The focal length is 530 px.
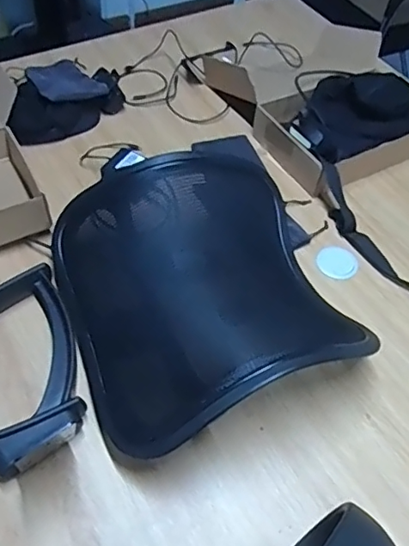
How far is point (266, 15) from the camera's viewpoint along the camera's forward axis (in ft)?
4.55

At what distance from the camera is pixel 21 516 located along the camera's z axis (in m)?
0.62

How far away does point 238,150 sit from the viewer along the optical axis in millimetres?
1064

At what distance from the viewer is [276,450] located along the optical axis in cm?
69.1

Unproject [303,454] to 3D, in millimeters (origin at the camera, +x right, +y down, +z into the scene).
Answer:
(130, 238, 691)

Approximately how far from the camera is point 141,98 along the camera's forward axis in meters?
1.16

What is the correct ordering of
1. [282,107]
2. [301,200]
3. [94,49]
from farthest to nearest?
1. [94,49]
2. [282,107]
3. [301,200]

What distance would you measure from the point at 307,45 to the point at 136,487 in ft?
3.65

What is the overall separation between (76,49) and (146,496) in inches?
41.58

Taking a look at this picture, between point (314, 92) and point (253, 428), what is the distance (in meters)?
0.70

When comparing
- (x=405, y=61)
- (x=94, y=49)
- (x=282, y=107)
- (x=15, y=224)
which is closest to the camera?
(x=15, y=224)

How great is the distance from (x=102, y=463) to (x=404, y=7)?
6.460 ft

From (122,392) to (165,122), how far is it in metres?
0.64

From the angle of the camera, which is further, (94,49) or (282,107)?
(94,49)

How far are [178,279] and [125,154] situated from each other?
293mm

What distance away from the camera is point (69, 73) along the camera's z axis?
1.19m

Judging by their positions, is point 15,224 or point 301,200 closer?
point 15,224

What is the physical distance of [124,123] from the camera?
112.3 centimetres

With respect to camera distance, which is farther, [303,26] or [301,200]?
[303,26]

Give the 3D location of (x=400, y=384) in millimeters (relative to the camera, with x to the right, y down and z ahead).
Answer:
(283, 161, 766)

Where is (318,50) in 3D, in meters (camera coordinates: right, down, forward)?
(0.270, -0.527, 1.302)

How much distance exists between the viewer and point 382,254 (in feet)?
2.98

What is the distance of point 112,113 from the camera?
110.9 cm
